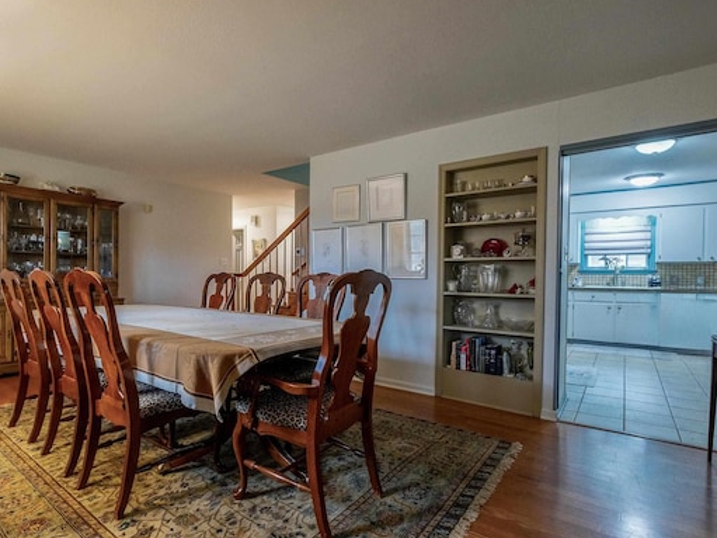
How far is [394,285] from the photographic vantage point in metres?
3.68

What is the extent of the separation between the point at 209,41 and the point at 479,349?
283 cm

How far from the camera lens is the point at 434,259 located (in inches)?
136

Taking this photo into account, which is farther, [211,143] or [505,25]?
[211,143]

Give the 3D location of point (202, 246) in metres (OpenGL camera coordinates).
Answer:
(-2.37, 0.33, -5.78)

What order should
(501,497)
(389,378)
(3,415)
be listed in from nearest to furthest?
(501,497) < (3,415) < (389,378)

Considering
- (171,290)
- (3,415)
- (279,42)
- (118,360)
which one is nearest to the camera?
(118,360)

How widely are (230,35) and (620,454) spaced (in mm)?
3195

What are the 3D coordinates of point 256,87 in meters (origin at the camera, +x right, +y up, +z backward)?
(-0.70, 1.22, -2.64)

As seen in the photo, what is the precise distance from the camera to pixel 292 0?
1.82 meters

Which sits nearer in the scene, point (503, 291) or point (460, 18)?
point (460, 18)

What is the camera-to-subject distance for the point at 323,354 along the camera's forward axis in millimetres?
1478

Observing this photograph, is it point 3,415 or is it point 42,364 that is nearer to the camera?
point 42,364

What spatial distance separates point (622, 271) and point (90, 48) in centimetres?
676

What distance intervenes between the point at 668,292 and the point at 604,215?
139 centimetres

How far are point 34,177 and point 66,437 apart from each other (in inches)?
125

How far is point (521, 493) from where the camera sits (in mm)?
1851

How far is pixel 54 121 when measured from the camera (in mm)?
3143

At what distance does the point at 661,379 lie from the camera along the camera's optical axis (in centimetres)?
403

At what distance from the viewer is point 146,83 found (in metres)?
2.55

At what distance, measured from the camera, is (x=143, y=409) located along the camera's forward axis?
166 centimetres

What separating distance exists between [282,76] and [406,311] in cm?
215

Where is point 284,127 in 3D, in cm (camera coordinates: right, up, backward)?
(-65, 121, -334)
